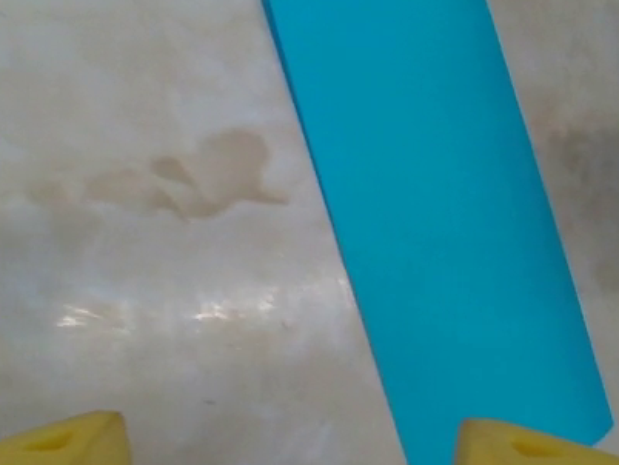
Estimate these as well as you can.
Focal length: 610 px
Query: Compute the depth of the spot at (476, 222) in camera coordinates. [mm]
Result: 237 mm
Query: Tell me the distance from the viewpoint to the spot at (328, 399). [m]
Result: 0.199 m
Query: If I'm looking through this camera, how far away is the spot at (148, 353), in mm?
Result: 175 mm
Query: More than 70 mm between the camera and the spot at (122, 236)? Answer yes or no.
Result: yes
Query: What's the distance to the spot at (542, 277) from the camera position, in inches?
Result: 9.8 in
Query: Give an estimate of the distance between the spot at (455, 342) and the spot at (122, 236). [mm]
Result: 125 mm
